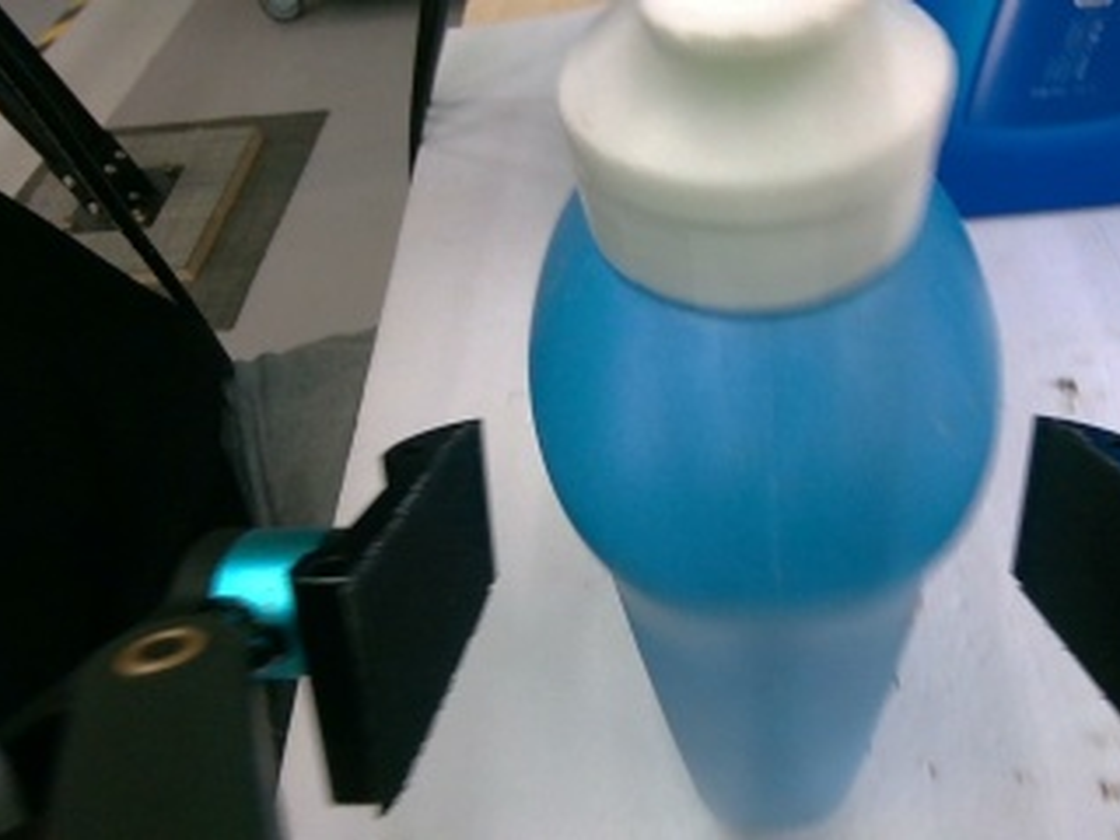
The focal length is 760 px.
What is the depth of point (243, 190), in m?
1.390
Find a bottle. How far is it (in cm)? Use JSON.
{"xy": [764, 369], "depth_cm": 6.7}
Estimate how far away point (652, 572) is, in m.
0.076
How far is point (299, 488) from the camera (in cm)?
38.9
